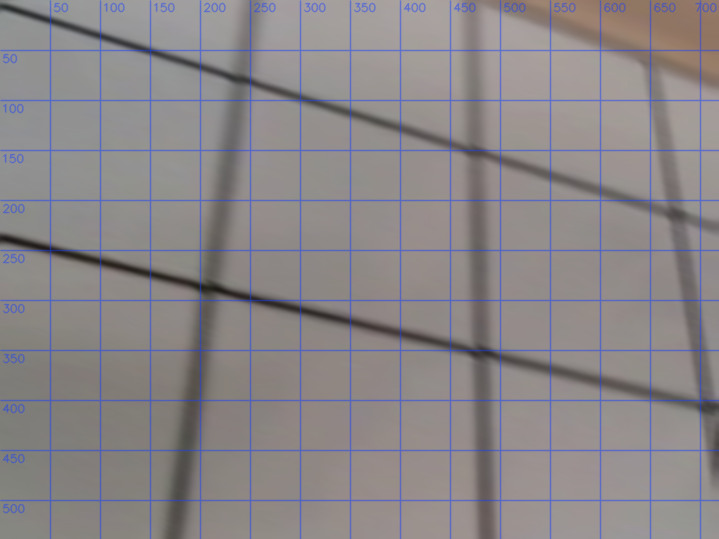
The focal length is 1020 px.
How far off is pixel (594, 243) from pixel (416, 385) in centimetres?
Roughly 11.9 centimetres.
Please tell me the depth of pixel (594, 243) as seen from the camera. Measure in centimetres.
Estimated at 42.3 centimetres.
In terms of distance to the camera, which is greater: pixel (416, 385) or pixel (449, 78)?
Pixel (449, 78) is the more distant one.
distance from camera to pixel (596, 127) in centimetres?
Its depth is about 46.8 centimetres.
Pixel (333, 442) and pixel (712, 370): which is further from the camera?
Pixel (712, 370) sits farther back.
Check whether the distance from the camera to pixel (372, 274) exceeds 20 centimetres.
Yes.
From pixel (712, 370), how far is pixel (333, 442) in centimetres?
approx 17.1 centimetres
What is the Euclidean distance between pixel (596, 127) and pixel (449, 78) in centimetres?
approx 7.3 centimetres
